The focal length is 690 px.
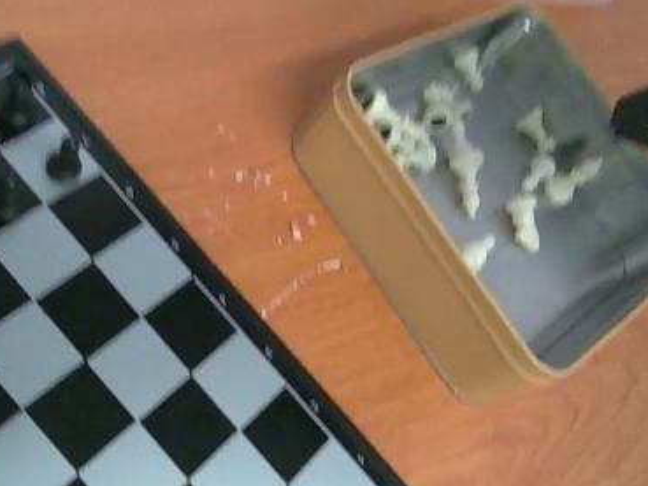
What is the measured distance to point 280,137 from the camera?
1.263 feet

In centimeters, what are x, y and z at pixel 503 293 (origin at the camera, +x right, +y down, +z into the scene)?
(10.2, 3.0, 41.3)

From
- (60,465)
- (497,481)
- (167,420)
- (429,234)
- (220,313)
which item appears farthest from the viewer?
(497,481)

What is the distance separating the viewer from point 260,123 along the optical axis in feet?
1.254

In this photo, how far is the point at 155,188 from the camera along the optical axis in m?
0.332

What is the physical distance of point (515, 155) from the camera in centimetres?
46.9

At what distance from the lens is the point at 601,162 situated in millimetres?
465

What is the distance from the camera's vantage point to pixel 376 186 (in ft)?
1.144

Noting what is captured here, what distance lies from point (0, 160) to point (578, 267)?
0.345m

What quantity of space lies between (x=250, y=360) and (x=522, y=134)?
272 millimetres

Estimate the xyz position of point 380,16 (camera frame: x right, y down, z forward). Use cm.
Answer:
(3.5, -14.6, 47.0)

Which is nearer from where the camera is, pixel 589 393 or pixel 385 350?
pixel 385 350

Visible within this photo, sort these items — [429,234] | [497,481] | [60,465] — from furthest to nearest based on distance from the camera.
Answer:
[497,481]
[429,234]
[60,465]

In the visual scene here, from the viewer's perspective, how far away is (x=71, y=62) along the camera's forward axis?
339 mm

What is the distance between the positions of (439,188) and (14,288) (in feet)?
0.838

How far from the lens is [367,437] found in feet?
1.089

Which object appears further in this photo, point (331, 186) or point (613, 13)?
point (613, 13)

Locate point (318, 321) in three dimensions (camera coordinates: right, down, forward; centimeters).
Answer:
(-0.3, 4.0, 34.6)

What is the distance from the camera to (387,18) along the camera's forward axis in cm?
47.2

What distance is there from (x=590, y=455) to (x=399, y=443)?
0.128m

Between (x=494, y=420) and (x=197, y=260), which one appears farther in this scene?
(x=494, y=420)

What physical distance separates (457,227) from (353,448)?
162 mm

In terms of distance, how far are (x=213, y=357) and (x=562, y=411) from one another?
0.217 m
